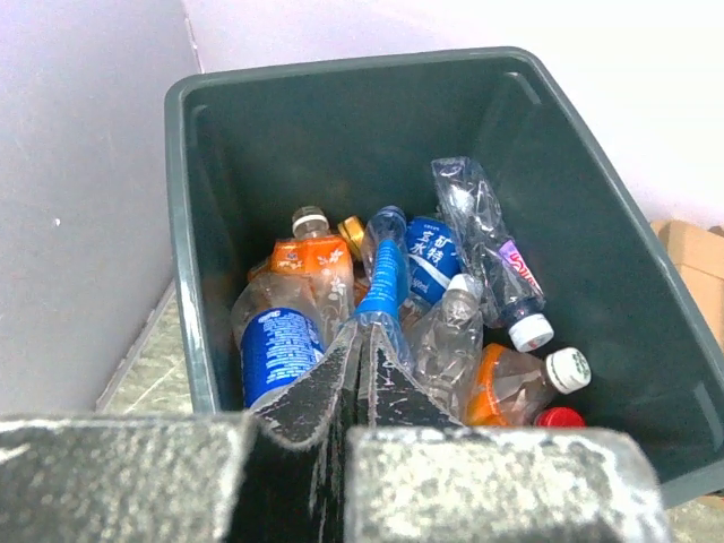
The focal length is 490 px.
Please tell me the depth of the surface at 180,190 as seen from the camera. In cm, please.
27.4 centimetres, roughly.

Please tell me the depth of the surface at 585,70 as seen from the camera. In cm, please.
40.2 centimetres, roughly.

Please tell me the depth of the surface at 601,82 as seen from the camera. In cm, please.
40.5 centimetres, roughly.

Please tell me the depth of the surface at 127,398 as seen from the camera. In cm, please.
55.7 centimetres, roughly.

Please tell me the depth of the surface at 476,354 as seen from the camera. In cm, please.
36.4 centimetres, roughly.

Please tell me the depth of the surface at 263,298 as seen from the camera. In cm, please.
36.8 centimetres, roughly.

